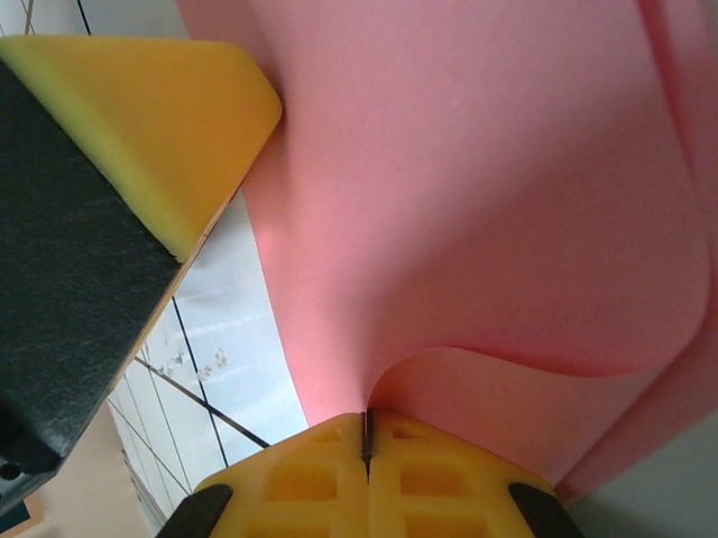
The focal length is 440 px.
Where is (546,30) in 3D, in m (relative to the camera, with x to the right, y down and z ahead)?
(0.021, -0.027, 0.048)

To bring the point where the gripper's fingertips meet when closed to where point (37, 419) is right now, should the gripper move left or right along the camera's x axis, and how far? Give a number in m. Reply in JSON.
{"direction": "left", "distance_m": 0.048}

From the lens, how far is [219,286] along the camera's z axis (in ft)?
0.466

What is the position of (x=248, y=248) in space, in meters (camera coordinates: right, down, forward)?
(-0.029, -0.007, 0.118)

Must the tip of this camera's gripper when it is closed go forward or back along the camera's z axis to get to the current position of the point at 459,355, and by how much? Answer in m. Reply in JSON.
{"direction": "back", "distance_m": 0.018}

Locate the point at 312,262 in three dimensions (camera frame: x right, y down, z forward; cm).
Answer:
(-1.0, -0.2, 9.8)

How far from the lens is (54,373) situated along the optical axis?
0.062 metres

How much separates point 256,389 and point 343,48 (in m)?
0.110

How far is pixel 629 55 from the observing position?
4.3 cm

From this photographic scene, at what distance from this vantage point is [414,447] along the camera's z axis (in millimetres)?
74

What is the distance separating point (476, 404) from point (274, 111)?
0.064 m

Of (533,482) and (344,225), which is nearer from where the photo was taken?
(533,482)

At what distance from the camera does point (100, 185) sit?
0.198 ft

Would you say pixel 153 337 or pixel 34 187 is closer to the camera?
pixel 34 187

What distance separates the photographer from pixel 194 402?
0.701 ft

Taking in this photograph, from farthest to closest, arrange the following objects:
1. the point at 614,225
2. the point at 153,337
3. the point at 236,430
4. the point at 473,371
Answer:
1. the point at 153,337
2. the point at 236,430
3. the point at 473,371
4. the point at 614,225

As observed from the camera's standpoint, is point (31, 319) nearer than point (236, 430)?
Yes

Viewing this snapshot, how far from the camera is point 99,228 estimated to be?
61 mm

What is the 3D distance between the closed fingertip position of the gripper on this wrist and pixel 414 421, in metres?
0.014

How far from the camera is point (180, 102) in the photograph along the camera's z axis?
68 millimetres

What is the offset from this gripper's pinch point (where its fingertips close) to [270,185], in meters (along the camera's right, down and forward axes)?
(-0.022, -0.055, 0.008)

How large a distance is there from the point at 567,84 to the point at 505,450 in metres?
0.056

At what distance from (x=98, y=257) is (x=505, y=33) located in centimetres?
6.1

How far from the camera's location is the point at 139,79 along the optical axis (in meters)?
0.064

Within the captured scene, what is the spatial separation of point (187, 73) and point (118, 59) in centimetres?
1.1

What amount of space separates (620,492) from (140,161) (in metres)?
0.079

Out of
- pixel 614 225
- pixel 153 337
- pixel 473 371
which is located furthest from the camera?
pixel 153 337
